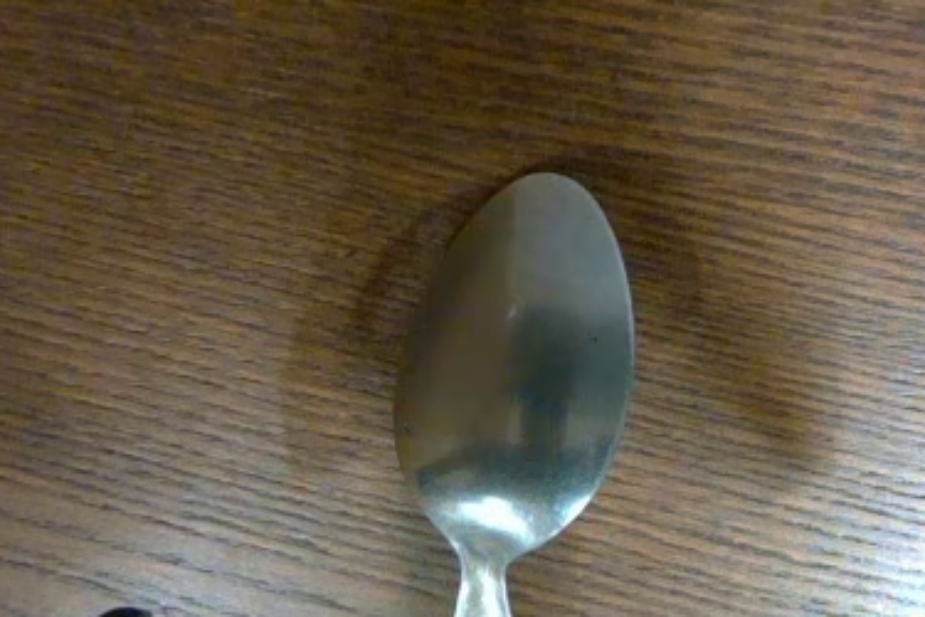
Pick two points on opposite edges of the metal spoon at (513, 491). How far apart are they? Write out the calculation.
Physical size ≈ 2.3 cm
Edges: (400, 465), (583, 508)
Size in the image = sqrt((583 - 400)^2 + (508 - 465)^2) = 188 px
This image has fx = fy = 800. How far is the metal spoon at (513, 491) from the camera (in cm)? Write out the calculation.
Distance from the camera = focal length * physical size / size in the image = 800 * 2.3 / 188 = 9.8 cm
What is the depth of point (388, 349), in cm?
10.5
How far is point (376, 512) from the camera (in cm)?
11.5
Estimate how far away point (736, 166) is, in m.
0.095
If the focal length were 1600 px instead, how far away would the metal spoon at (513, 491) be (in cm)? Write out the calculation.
Distance from the camera = focal length * physical size / size in the image = 1600 * 2.3 / 188 = 19.6 cm
